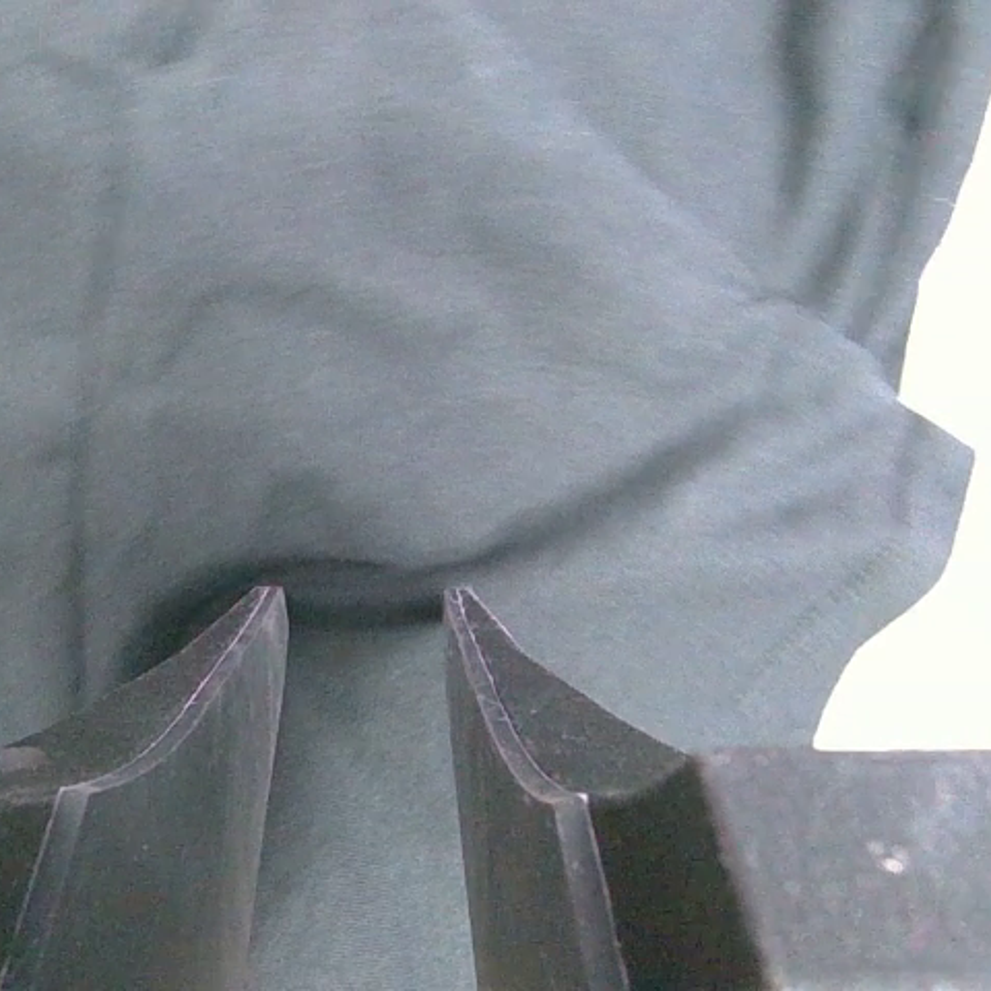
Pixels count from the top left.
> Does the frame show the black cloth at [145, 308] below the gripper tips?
no
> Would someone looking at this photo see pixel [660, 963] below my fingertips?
yes
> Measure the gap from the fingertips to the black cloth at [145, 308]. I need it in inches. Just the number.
2.5
